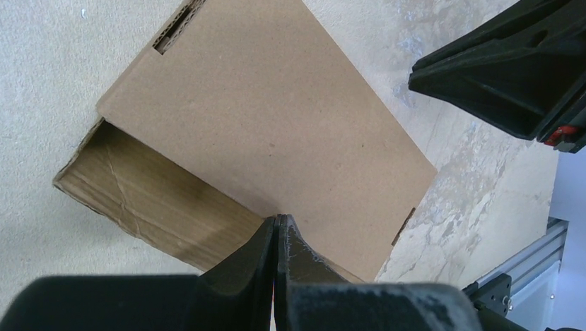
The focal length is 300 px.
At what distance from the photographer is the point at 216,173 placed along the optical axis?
130mm

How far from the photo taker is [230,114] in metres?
0.129

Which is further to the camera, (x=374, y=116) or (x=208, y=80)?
(x=374, y=116)

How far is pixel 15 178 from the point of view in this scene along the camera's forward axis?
137 mm

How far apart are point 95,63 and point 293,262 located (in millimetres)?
134

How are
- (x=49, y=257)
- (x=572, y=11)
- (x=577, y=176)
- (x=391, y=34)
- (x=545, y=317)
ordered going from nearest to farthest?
(x=572, y=11) < (x=49, y=257) < (x=391, y=34) < (x=577, y=176) < (x=545, y=317)

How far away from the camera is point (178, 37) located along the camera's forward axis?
4.43 inches

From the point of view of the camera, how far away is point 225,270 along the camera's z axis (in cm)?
8.0

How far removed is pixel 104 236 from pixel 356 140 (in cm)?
14.4

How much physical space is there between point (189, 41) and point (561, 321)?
0.752 metres

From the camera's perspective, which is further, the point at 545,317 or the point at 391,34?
the point at 545,317

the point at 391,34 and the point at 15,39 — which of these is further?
the point at 391,34

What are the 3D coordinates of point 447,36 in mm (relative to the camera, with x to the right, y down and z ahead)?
(139, -116, 270)

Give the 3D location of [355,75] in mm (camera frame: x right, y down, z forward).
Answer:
(33, -47, 159)

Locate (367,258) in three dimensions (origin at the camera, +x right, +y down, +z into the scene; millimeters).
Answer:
(47, 59, 190)

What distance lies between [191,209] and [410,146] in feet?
0.446

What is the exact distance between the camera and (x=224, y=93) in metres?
0.126

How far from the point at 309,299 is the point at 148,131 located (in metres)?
0.103

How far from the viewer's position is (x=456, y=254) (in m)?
0.352

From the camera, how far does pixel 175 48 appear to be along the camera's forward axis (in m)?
0.113

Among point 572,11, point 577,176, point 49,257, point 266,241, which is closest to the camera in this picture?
point 266,241

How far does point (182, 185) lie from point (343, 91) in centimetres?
9.2

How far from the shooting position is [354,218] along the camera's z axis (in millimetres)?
177
